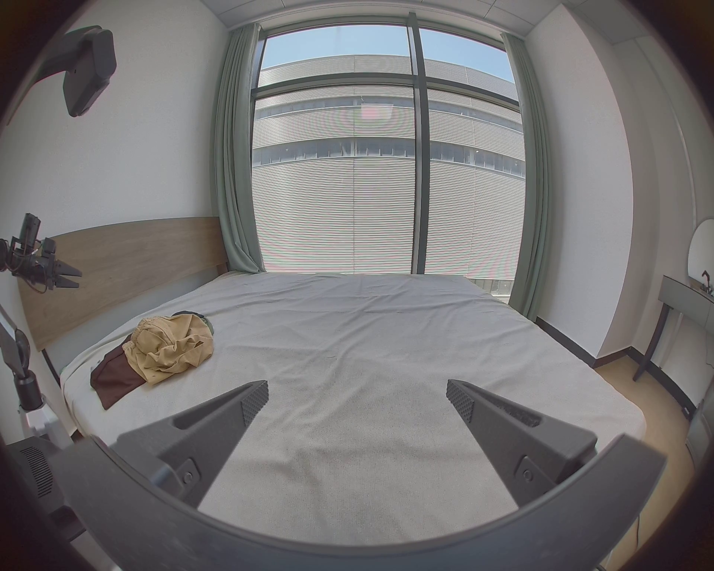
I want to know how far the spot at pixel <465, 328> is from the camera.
66.5 cm
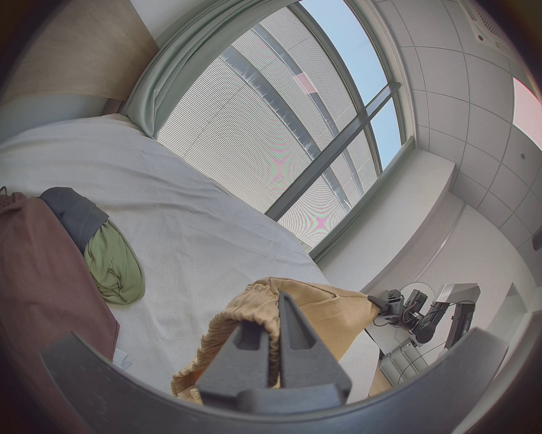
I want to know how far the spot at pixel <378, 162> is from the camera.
176.0 cm
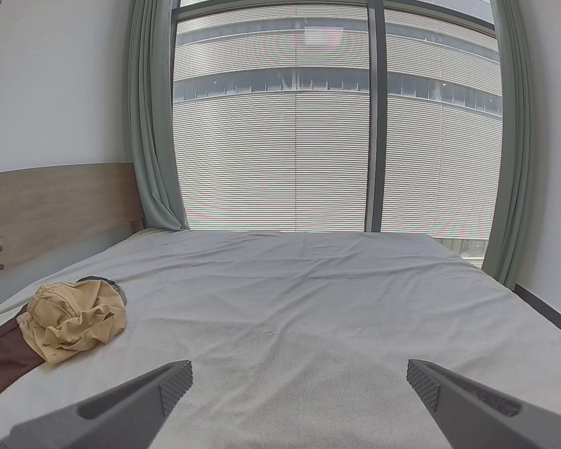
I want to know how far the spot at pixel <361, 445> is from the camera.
22.9 cm
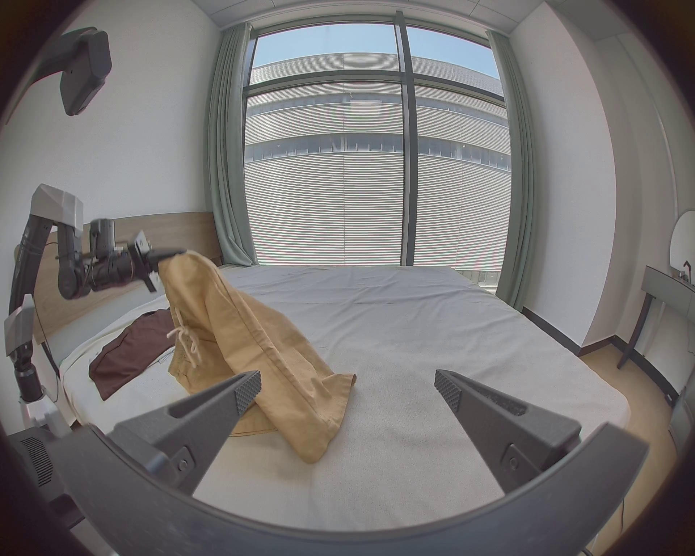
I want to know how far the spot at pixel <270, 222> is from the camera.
147.1 cm
